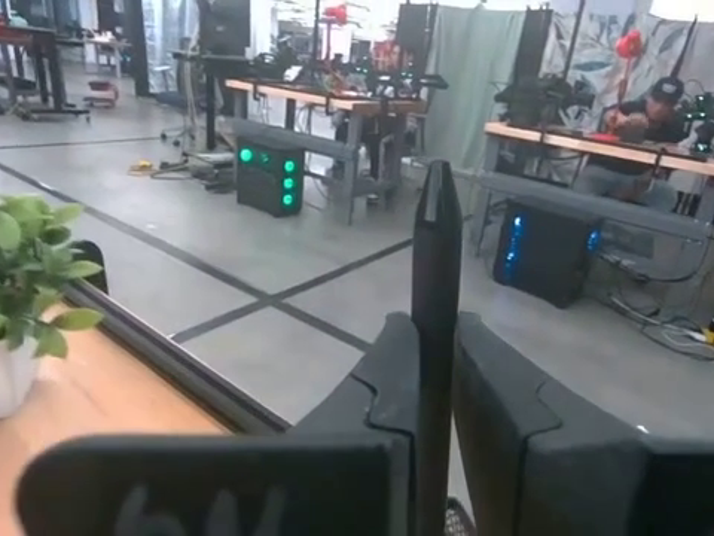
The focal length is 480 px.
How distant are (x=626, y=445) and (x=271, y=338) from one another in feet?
6.742

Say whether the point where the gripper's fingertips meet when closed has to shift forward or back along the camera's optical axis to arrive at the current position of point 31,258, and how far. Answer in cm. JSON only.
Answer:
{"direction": "forward", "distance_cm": 20.9}

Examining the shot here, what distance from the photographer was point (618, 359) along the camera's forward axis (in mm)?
2124

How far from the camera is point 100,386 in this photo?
39.0 cm

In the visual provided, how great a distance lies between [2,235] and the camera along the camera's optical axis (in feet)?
0.944

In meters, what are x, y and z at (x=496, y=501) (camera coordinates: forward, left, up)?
(0.068, -0.020, -0.033)

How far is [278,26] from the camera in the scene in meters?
4.002

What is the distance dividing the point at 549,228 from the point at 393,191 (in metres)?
1.678

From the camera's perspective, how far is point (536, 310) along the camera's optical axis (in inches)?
98.65

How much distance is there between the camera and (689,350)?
2241 mm

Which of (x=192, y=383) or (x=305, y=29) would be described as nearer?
(x=192, y=383)

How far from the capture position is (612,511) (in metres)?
0.041

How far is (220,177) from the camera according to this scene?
13.141 ft

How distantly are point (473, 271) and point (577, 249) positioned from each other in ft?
2.095

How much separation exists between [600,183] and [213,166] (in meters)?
2.948

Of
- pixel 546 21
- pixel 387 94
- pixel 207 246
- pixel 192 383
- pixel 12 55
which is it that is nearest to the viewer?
pixel 192 383

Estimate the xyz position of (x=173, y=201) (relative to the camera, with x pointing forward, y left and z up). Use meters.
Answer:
(3.567, 1.334, 0.484)

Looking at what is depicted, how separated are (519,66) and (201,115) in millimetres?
2914

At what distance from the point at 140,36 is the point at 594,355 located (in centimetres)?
554.0

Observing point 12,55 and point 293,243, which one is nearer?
point 293,243

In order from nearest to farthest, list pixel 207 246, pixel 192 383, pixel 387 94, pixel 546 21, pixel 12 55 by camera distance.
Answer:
1. pixel 192 383
2. pixel 207 246
3. pixel 387 94
4. pixel 546 21
5. pixel 12 55

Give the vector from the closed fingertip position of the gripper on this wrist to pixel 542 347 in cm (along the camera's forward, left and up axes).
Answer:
(205.5, -83.2, -34.5)

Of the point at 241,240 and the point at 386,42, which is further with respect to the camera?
the point at 386,42

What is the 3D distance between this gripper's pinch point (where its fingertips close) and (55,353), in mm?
286

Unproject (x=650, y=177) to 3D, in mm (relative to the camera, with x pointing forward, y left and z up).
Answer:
(2603, -1645, 504)

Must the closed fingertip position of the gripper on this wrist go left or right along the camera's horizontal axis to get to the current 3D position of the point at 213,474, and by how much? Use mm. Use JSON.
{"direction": "left", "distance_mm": 26}

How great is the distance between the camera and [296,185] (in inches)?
139.16
